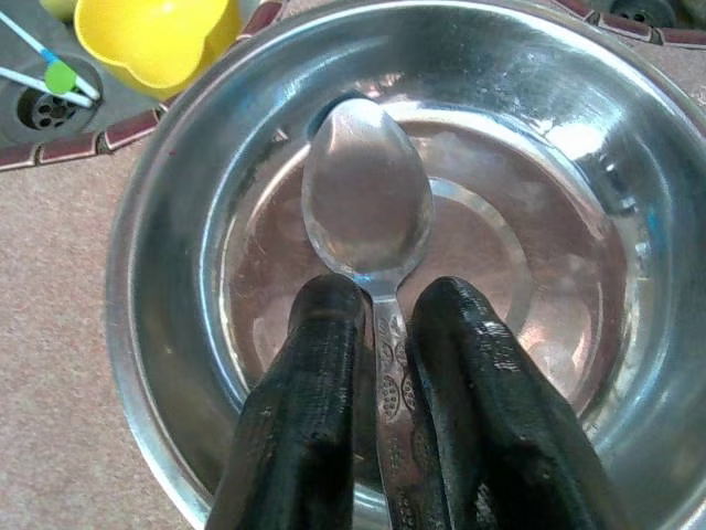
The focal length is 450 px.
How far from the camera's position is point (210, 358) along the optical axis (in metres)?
0.125

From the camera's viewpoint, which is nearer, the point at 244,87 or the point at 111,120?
the point at 244,87

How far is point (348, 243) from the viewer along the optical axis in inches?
4.77

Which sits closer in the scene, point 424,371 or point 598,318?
point 424,371

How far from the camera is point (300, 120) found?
14.1 cm

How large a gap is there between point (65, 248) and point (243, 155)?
5.9cm

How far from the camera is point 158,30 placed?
0.897ft

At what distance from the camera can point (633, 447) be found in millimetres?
113

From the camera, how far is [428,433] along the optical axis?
0.077 metres

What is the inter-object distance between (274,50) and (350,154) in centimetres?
3.7

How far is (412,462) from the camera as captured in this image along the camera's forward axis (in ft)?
0.243

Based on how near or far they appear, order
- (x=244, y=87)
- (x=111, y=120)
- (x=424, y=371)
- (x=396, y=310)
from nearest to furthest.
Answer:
(x=424, y=371)
(x=396, y=310)
(x=244, y=87)
(x=111, y=120)

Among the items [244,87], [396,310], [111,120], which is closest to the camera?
[396,310]

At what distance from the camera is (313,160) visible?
0.419ft

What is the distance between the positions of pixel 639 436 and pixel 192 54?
281 mm

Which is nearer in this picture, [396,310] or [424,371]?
[424,371]

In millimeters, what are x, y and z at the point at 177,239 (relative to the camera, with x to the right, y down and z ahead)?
(-52, -6, 129)

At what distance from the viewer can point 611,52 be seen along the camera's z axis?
124mm

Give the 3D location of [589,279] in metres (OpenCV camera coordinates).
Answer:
(0.070, 0.006, 0.133)

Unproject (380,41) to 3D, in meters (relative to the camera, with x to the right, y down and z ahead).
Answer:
(0.007, -0.066, 0.133)

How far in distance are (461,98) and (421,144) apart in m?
0.020

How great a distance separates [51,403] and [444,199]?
0.124 m

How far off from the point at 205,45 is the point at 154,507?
0.787 feet
